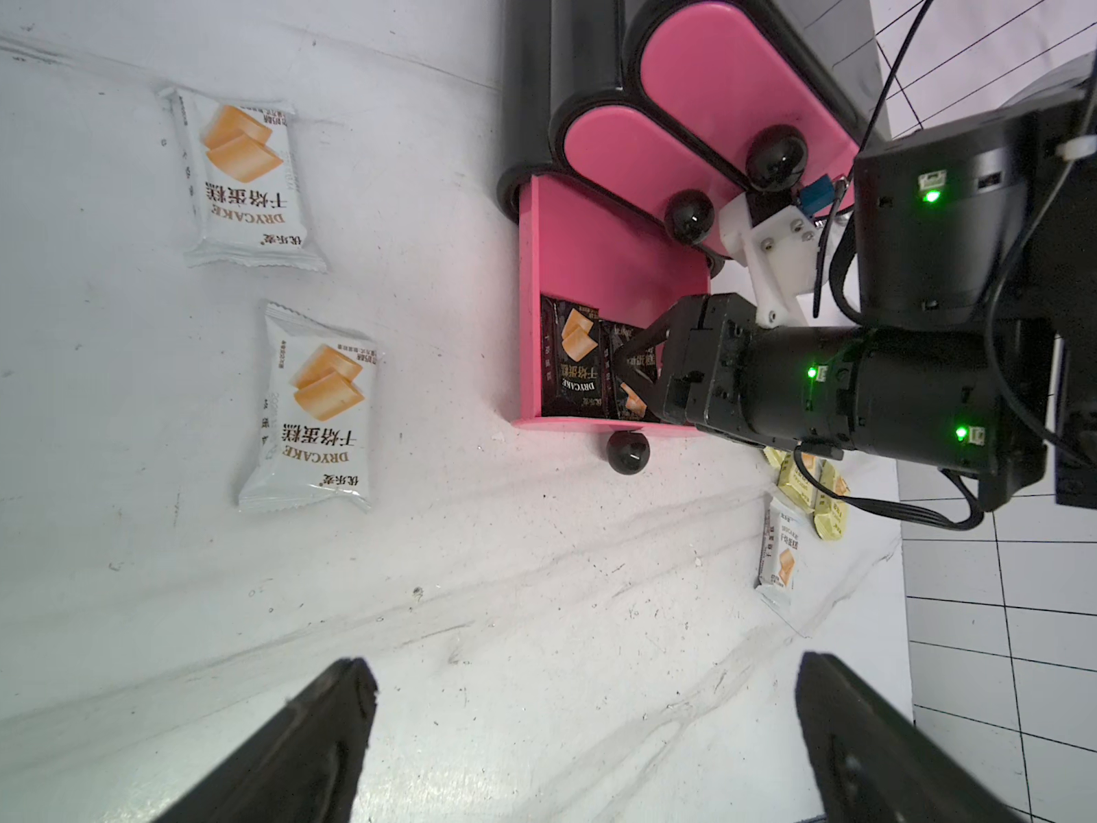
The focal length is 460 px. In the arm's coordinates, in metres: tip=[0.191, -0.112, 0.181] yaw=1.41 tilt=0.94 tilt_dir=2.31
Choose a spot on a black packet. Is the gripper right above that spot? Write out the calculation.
Black packet: at (574, 344)
Spot straight below the gripper: (339, 586)
Gap right in the image ≈ 0.122 m
Gap up in the image ≈ 0.133 m
Image right, in the arm's axes = (cos(yaw), sin(yaw)) = (cos(1.41), sin(1.41)) = (0.160, 0.987)
Image up, in the arm's axes = (-sin(yaw), cos(yaw)) = (-0.987, 0.160)
Move = gap right × image right + gap up × image up = 0.122 × (0.160, 0.987) + 0.133 × (-0.987, 0.160) = (-0.112, 0.142) m
New position = tip + move = (0.191, -0.112) + (-0.112, 0.142) = (0.079, 0.030) m
Distance to move = √((-0.112)² + 0.142²) = 0.181 m
Lined up (within 0.02 m)? 0.181 ≥ 0.02, so no
